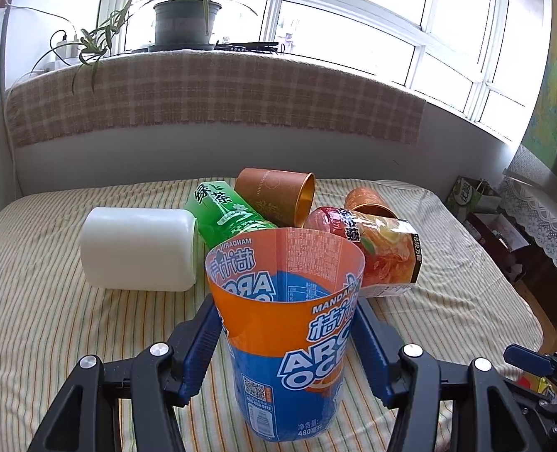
Where along the depth axis is the point at <353, 259>, counting from the camera? (Unit: inches)

4.1 inches

Estimate the distance from the camera to the point at <381, 166>. (Unit: inches)

22.6 inches

Camera distance of the point at <229, 154>? (Unit: inches)

18.2 inches

Give the 3D distance separating the point at <353, 259> and the point at <262, 92>. (Unit: inches)

15.6 inches

The point at <114, 146> is how far from the camera? (Unit: inches)

15.0 inches

What's the camera depth reading for the point at <438, 47>? (Unit: inches)

40.8 inches

